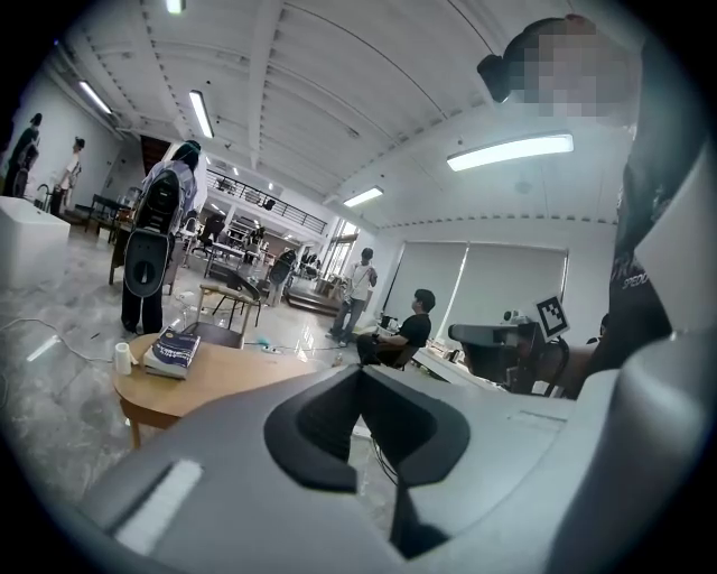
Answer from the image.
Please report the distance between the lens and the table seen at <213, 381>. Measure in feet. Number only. 1.7
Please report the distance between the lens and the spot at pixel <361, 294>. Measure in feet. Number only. 9.3
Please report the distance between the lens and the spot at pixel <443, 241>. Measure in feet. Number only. 11.2
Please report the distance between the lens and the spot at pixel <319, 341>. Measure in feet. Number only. 8.5
